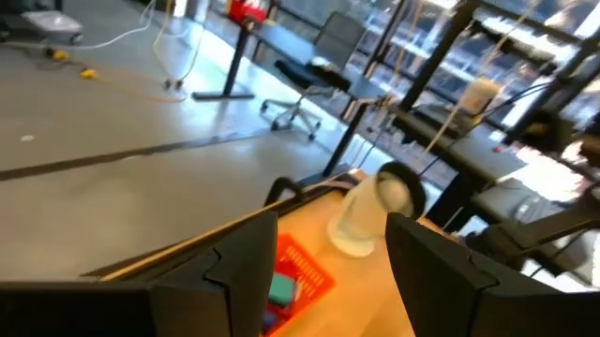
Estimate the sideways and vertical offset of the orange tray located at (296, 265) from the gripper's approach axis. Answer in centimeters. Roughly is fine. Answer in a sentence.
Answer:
To center the orange tray located at (296, 265) on the tool axis, the gripper moves 2 cm left and 25 cm down.
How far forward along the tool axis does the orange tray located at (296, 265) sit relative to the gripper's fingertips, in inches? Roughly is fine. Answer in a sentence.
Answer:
The orange tray located at (296, 265) lies ahead of the gripper tips, along the gripper axis, by 12 in.
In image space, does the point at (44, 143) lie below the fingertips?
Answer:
No.
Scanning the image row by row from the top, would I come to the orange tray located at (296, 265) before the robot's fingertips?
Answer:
No.
